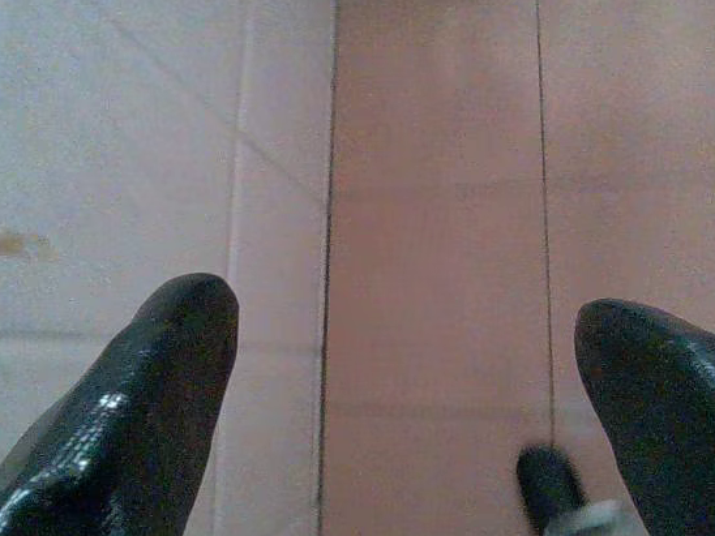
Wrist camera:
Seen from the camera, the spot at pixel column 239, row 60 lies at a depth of 50.2 cm.
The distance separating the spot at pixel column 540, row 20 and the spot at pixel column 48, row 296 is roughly 73.4 cm.
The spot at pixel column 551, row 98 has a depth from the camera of 72.7 cm.
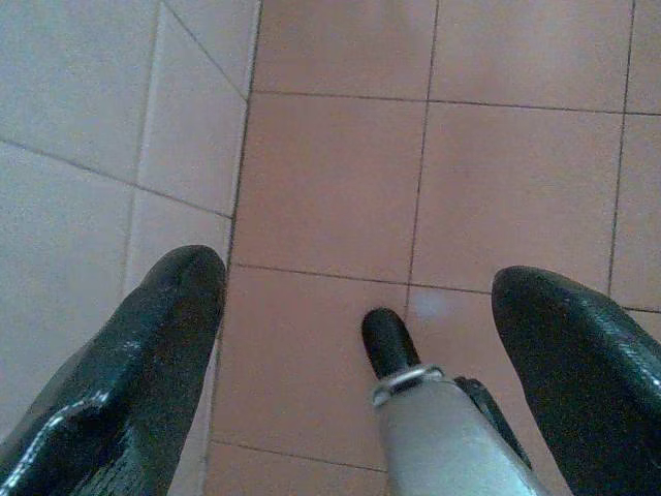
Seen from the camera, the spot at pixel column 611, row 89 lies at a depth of 64.2 cm.
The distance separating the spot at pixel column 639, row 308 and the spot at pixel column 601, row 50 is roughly 39.8 cm.
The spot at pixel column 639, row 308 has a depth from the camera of 62.2 cm.
